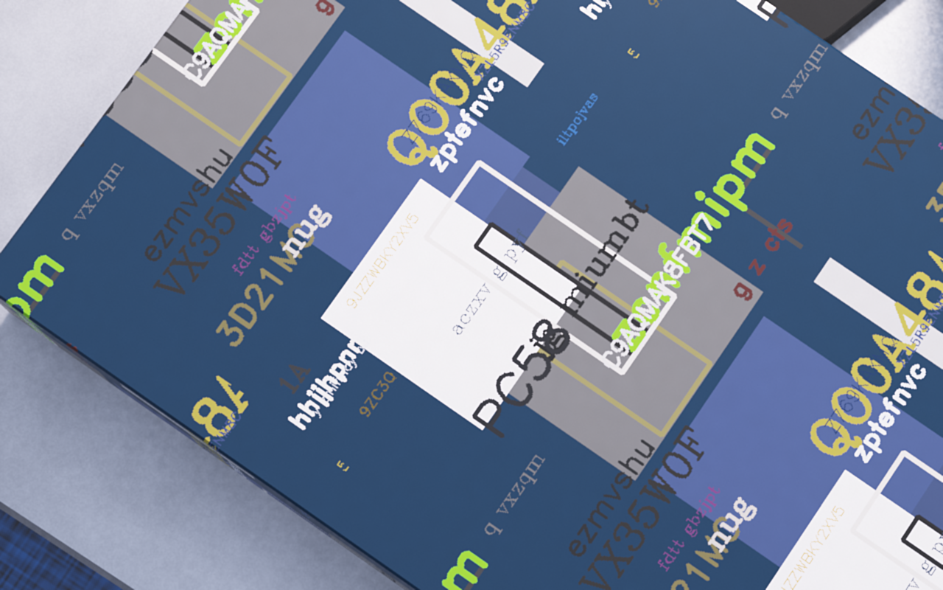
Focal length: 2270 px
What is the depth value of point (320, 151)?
66.8 cm
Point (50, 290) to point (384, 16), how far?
12.7 cm
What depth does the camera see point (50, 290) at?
65.9 cm
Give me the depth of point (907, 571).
65.3 cm
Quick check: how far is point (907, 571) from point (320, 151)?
21.0 cm
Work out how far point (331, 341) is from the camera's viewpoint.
65.9 cm
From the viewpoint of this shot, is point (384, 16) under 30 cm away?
no
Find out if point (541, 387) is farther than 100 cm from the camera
no
